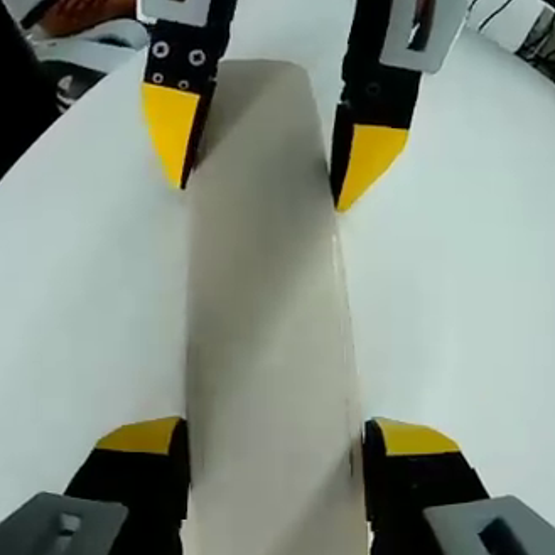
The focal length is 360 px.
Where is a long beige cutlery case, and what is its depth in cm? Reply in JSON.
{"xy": [267, 331], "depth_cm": 12.2}
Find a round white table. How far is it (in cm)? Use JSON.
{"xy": [537, 314], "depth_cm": 16.4}
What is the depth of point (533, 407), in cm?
14.2
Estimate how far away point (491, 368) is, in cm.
14.9
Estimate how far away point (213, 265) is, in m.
0.13
